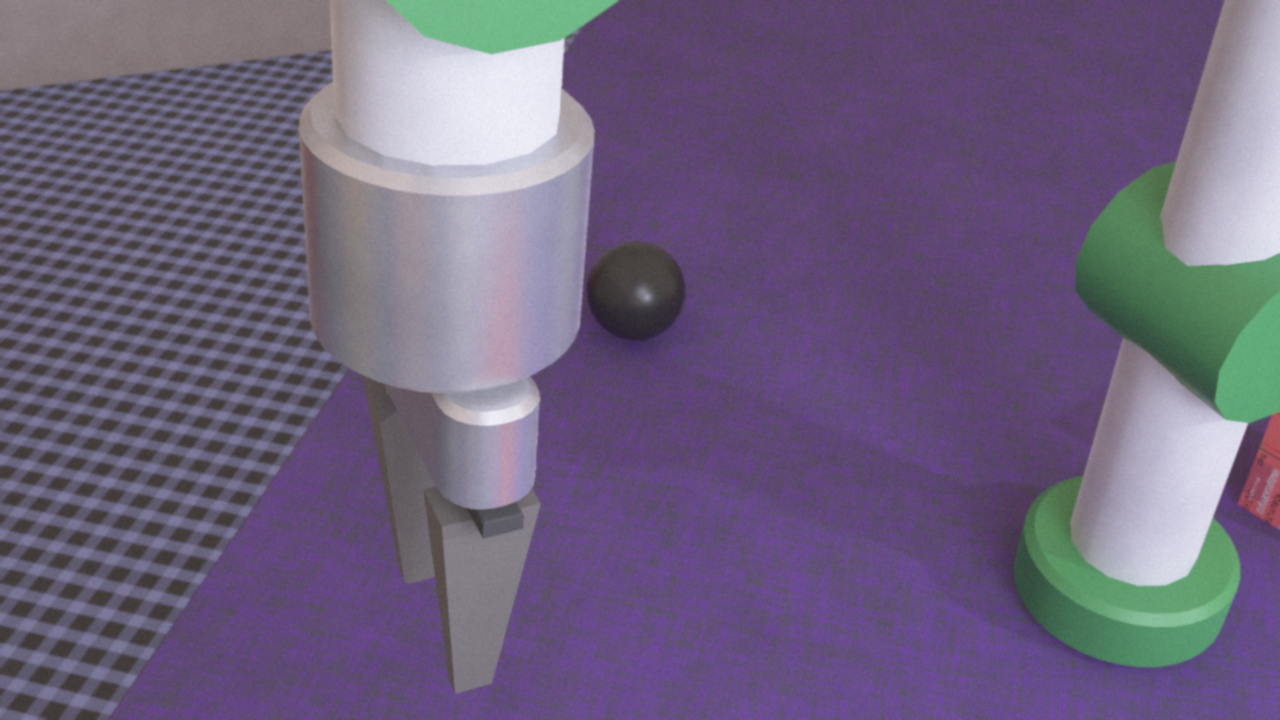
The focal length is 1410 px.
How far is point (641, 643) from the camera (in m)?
0.640
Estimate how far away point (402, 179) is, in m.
0.328
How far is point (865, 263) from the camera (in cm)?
87.8
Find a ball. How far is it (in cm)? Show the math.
Position in the image: (636, 290)
Edges: (636, 241), (636, 339)
Apparent span = 339 − 241 = 98 px
Actual span ≈ 5.5 cm
Depth = focal length × actual span ÷ apparent span = 1410 × 5.5 ÷ 98 = 79.1 cm
